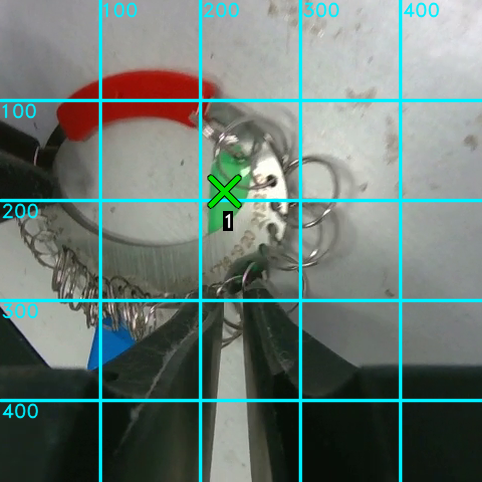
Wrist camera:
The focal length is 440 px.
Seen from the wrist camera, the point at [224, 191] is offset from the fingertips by 0.1 inches left.
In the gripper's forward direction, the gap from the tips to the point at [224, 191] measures 1.2 inches.
